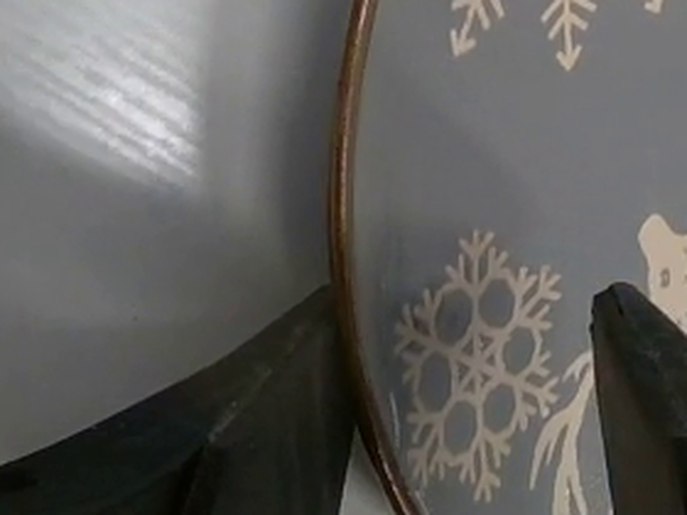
depth reading for pixel (617, 82) (cm): 15.0
distance from pixel (617, 82) to pixel (283, 118) (cm): 5.5
pixel (123, 275) to pixel (13, 128) dist (cm): 2.3
